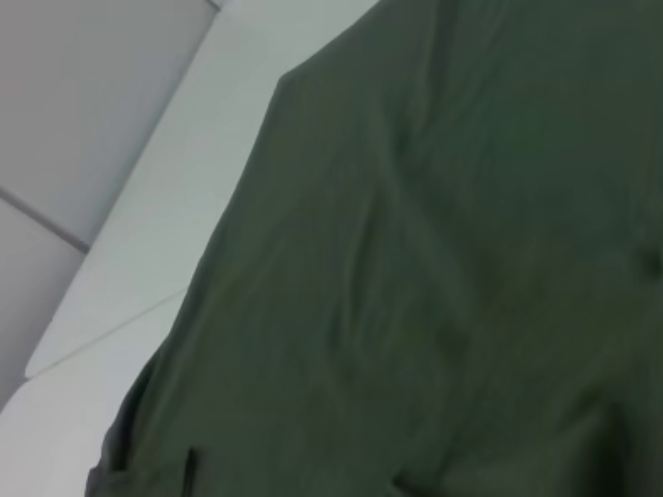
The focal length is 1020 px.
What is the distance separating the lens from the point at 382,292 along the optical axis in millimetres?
521

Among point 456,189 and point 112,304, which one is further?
point 112,304

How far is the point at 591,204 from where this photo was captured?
1.379 feet

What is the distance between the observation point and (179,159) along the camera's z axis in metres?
1.09

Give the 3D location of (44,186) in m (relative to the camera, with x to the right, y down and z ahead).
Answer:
(-0.316, -0.069, 1.169)

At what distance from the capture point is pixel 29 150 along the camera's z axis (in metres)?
1.17

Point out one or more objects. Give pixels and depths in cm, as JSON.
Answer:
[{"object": "whole shirt", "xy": [505, 285], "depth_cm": 43.4}]

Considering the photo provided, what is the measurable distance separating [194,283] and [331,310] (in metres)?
0.22

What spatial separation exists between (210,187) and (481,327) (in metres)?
0.55

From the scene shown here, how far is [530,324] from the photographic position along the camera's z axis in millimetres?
401

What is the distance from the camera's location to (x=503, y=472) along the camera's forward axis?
1.148ft

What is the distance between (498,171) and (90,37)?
2.815 ft

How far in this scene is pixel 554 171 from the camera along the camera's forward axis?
46.1 centimetres

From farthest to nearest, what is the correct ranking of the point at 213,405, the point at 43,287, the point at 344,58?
the point at 43,287, the point at 344,58, the point at 213,405

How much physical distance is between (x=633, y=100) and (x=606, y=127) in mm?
16

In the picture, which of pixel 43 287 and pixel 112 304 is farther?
pixel 43 287

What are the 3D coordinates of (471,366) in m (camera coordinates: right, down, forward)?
(0.058, 0.049, 0.417)

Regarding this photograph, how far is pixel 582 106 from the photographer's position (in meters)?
0.48
